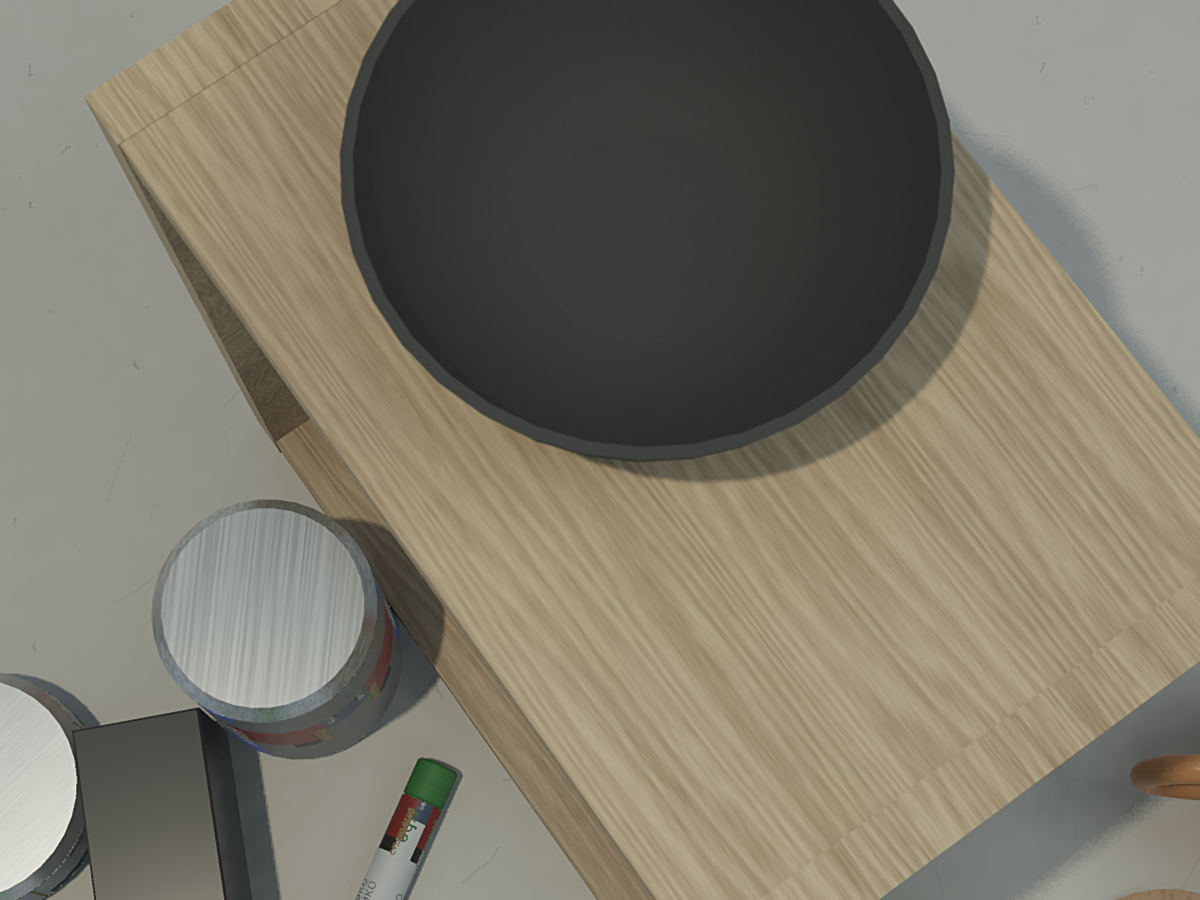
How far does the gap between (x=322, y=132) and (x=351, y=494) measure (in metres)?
0.299

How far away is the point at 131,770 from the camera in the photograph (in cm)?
79.7

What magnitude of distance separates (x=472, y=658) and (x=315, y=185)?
30.7 cm

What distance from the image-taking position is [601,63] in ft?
1.911

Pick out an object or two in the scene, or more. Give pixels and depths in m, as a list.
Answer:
- bowl [647,208]: 0.581 m

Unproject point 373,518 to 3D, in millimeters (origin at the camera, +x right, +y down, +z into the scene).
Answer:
(-84, 25, 870)

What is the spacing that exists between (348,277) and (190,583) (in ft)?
0.718

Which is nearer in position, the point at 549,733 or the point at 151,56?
the point at 549,733

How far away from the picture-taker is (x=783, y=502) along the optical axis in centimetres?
56.6

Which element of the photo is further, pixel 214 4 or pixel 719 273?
pixel 214 4

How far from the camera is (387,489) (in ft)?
1.860

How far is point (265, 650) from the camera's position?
76.3 centimetres

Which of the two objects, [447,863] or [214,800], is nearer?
[214,800]

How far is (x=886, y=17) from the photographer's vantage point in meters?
0.541

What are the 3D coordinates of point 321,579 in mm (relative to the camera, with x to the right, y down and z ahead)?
(-91, 42, 769)

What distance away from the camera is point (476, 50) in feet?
1.860

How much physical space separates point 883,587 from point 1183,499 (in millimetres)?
76

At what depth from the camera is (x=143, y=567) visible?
0.882 m
